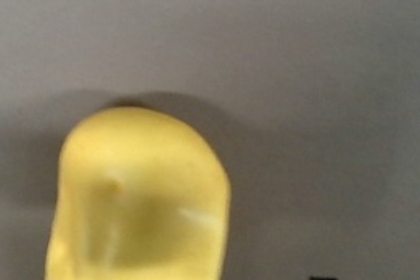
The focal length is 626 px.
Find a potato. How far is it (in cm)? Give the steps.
Position in the image: (139, 238)
Opposite edges: (50, 234), (224, 257)
Size in pixels = √((224 - 50)² + (257 - 234)²) = 176 px
Real size ≈ 5.0 cm
Depth = focal length × real size / size in pixels = 626 × 5.0 / 176 = 17.8 cm
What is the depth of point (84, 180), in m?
0.165
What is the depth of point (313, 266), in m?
0.227
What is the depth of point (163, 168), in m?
0.165
